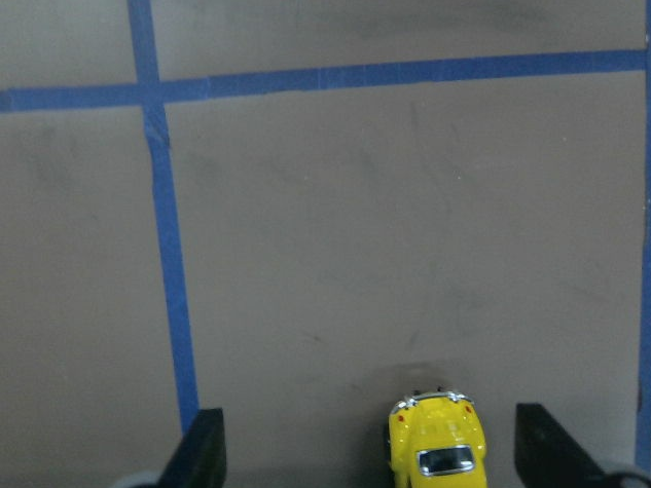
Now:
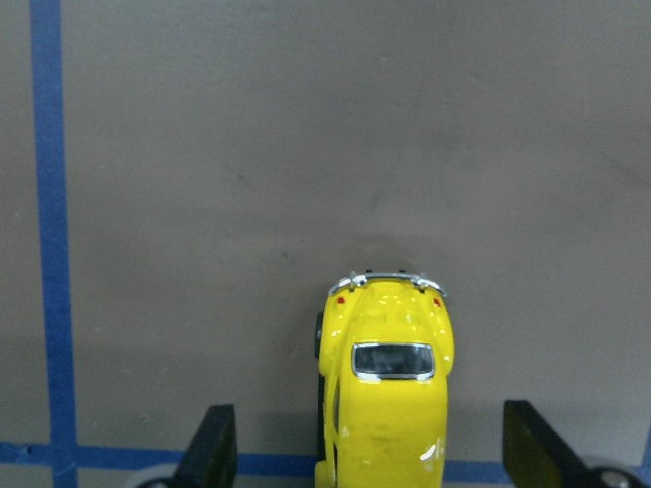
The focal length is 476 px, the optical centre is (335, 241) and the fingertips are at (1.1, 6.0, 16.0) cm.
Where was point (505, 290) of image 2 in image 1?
[513, 389]
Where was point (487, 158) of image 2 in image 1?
[487, 300]
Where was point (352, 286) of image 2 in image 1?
[407, 406]
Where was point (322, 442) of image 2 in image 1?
out of view
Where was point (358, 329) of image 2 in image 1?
[417, 439]
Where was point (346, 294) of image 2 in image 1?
[403, 412]
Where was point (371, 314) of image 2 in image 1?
[424, 427]
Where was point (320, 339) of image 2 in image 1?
[390, 447]
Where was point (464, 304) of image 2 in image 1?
[486, 404]
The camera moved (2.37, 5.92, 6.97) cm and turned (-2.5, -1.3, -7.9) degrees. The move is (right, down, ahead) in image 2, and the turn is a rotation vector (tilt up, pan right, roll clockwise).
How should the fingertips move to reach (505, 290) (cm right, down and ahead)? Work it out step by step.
Same point in image 1: (513, 389)
Lens distortion: small
With the camera's turn undone = (513, 389) rotated by (2.5, 1.3, 7.9) degrees = (502, 391)
Shift in y = 391 - 290 = 101 px
Pixels from centre = 391 - 241 = 150 px
Depth = (focal length * move down - pixels from centre * move ahead) / shift = (476 * 5.92 - 150 * 6.97) / 101 = (2817.92 - 1045.5) / 101 = 1772.42 / 101 = 17.5 cm
Right of the camera = (x - centre x) * depth / focal length = (505 - 335) * 17.5 / 476 = 6.2 cm
Down from the camera = (y - centre y) * depth / focal length = (290 - 241) * 17.5 / 476 = 1.8 cm
Offset = (right, down, depth) - fingertips = (6.2, 1.8, 17.5) - (1.1, 6.0, 16.0) = (5.1, -4.2, 1.5) cm
Would closing now pinch that exact spot? no
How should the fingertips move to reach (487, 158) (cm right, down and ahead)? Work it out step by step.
Same point in image 1: (487, 300)
Lens distortion: small
With the camera's turn undone = (487, 300) rotated by (2.5, 1.3, 7.9) degrees = (490, 301)
Shift in y = 301 - 158 = 143 px
Pixels from centre = 301 - 241 = 60 px
Depth = (focal length * move down - pixels from centre * move ahead) / shift = (476 * 5.92 - 60 * 6.97) / 143 = (2817.92 - 418.2) / 143 = 2399.72 / 143 = 16.8 cm
Right of the camera = (x - centre x) * depth / focal length = (487 - 335) * 16.8 / 476 = 5.4 cm
Down from the camera = (y - centre y) * depth / focal length = (158 - 241) * 16.8 / 476 = -2.9 cm
Offset = (right, down, depth) - fingertips = (5.4, -2.9, 16.8) - (1.1, 6.0, 16.0) = (4.3, -8.9, 0.8) cm
Would closing now pinch that exact spot? no
